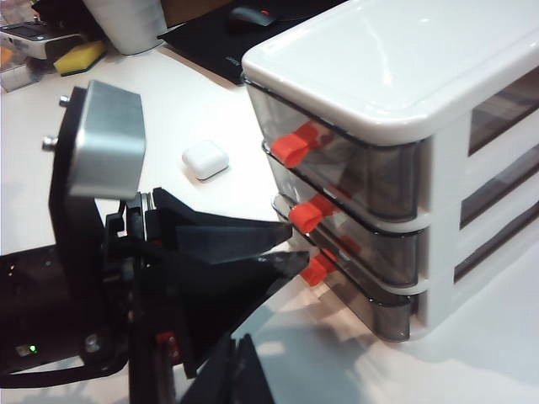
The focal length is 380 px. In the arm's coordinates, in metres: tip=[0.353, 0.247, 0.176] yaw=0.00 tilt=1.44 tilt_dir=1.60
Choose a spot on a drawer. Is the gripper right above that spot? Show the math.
Drawer: pixel (371, 176)
Where the gripper would land: below the image
Gap right in the image ≈ 0.046 m
Gap up in the image ≈ 0.086 m
Image right, in the arm's axes = (cos(yaw), sin(yaw)) = (cos(0.00), sin(0.00)) = (1.000, 0.000)
Image up, in the arm's axes = (-sin(yaw), cos(yaw)) = (0.000, 1.000)
Move = gap right × image right + gap up × image up = 0.046 × (1.000, 0.000) + 0.086 × (0.000, 1.000) = (0.046, 0.086) m
Goal = tip + move = (0.353, 0.247) + (0.046, 0.086) = (0.399, 0.333) m
Distance to move = √(0.046² + 0.086²) = 0.098 m
Lined up (within 0.02 m)? 0.098 ≥ 0.02, so no
